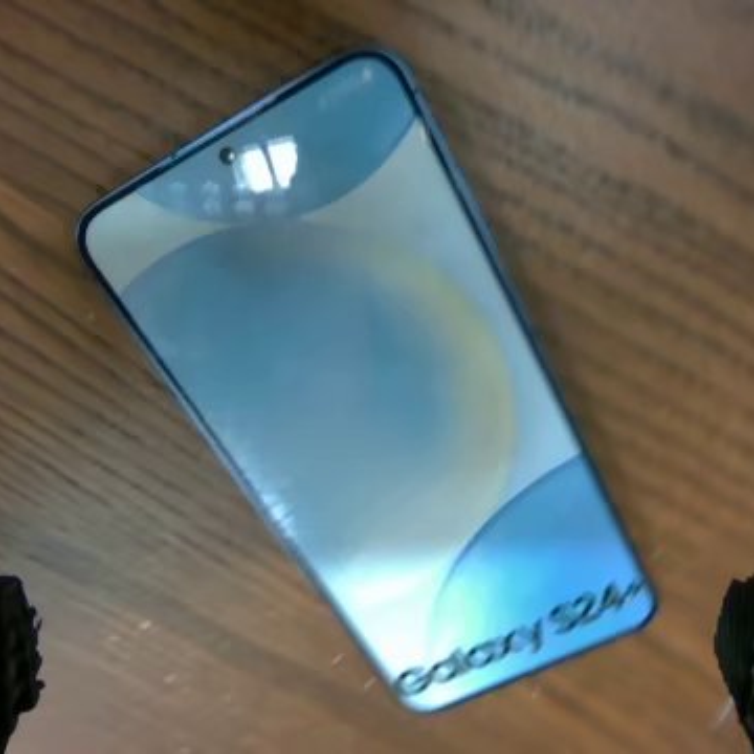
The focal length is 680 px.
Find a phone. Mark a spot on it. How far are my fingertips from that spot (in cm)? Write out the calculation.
Where the fingertips would meet: at (359, 618), depth ~ 9.5 cm
Phone: at (287, 252), depth ~ 13.8 cm
Ahead = object depth - fingertip depth = 13.8 - 9.5 = 4.3 cm
Right of the fingertips ~ -1.5 cm
Down from the fingertips ~ -5.9 cm
Straight-line distance = sqrt(ahead**2 + right**2 + down**2) = sqrt(4.3**2 + (-1.5)**2 + (-5.9)**2) = 7.5 cm
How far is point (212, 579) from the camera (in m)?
0.179
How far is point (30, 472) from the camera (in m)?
0.166
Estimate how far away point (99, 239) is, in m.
0.137
